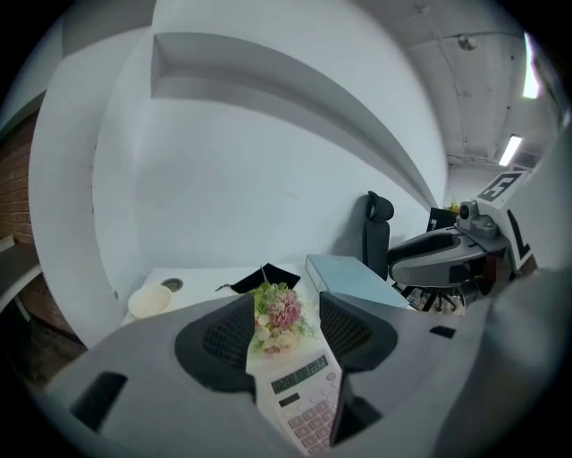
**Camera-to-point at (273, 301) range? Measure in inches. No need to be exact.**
The distance between the lens and the point at (273, 301) is 9 inches.

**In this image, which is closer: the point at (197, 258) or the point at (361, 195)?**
In the depth comparison of the point at (197, 258) and the point at (361, 195), the closer one is the point at (197, 258).

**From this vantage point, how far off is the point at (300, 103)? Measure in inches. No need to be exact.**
The estimated depth of the point at (300, 103) from the camera is 18 inches.

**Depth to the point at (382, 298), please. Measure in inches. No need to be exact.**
The z-distance from the camera to the point at (382, 298) is 12 inches.

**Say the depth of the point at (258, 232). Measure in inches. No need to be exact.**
Relative to the camera, the point at (258, 232) sits at a depth of 21 inches.

